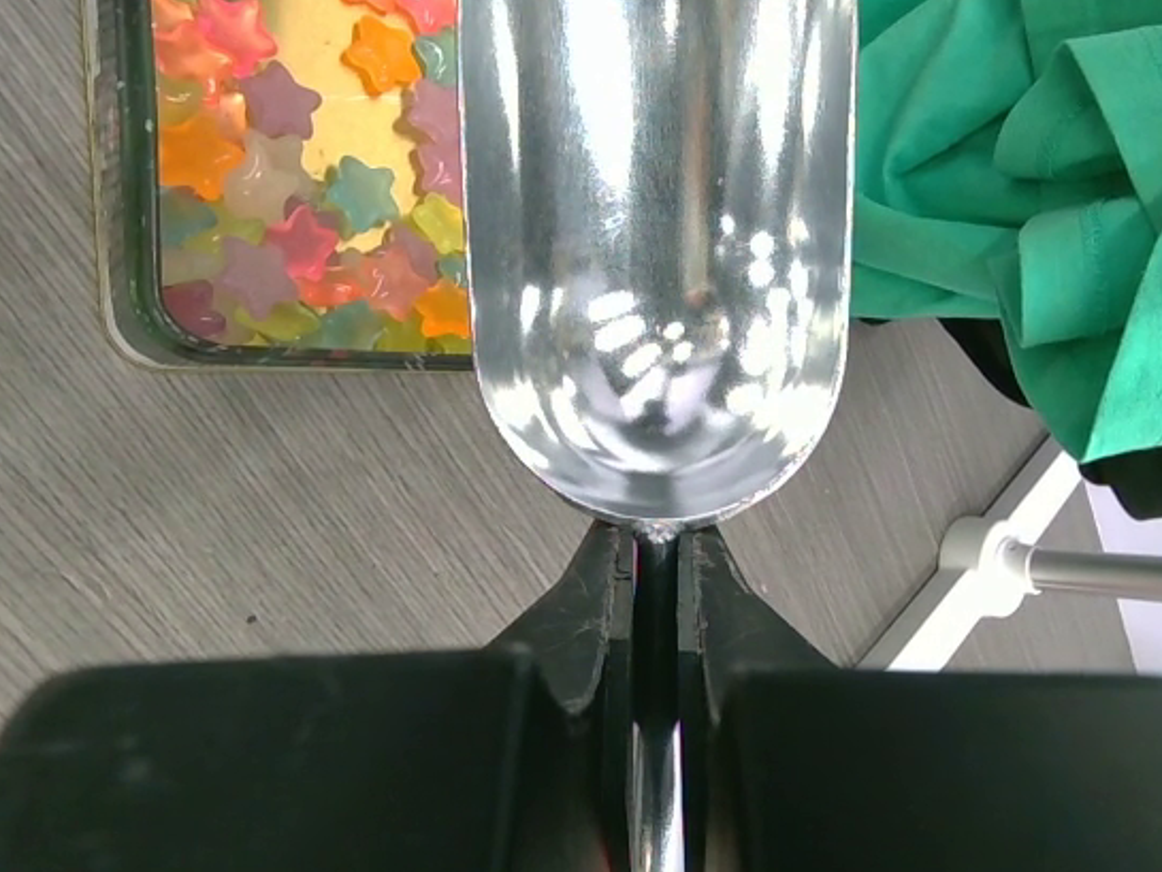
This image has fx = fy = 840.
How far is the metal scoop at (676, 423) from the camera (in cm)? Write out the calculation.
Physical size ≈ 5.2 cm
Edge pixels: (495, 423), (828, 423)
Size in pixels = 828 - 495 = 333 px
Distance = focal length · physical size / size in pixels = 840 · 5.2 / 333 = 13.1 cm
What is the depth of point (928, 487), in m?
0.475
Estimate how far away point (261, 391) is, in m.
0.233
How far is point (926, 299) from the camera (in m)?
0.303
